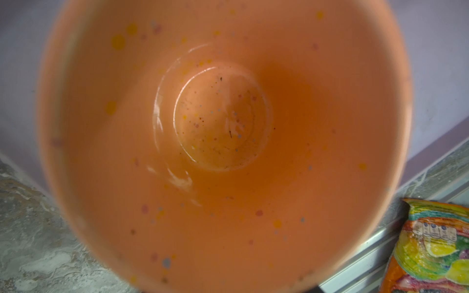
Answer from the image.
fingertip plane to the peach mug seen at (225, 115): 0.056 m
